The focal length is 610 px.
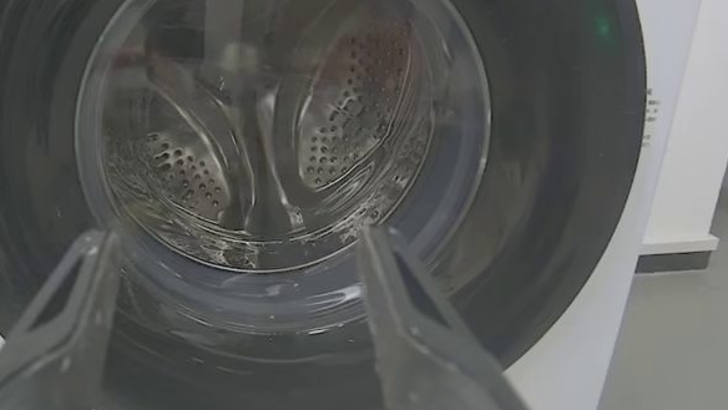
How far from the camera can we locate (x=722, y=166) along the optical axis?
133.4 cm

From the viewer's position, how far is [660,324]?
1.195 m

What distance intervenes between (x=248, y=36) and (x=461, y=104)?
0.558 ft

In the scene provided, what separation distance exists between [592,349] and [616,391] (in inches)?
18.29

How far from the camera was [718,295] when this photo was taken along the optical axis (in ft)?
4.267

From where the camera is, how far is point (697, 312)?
1244mm

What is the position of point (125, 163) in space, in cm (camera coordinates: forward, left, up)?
(46.0, 18.7, 3.2)

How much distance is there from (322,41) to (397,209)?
0.522 ft

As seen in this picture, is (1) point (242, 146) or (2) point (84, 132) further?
(1) point (242, 146)

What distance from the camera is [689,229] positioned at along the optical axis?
4.523 ft

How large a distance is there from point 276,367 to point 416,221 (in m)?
0.170

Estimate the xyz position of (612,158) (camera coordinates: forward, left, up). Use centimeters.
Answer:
(47.6, -17.4, 3.3)

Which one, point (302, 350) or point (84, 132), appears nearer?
point (84, 132)

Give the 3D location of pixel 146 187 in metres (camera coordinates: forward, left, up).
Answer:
(0.480, 0.177, 0.014)

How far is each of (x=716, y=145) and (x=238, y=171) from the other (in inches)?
43.96

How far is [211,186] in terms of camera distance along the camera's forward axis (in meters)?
0.503

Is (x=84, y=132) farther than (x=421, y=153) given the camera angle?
No

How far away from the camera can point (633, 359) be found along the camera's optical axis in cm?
109.4

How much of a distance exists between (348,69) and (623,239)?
0.274 metres

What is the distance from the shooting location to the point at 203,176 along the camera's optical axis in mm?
498

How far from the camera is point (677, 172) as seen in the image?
1.306 metres
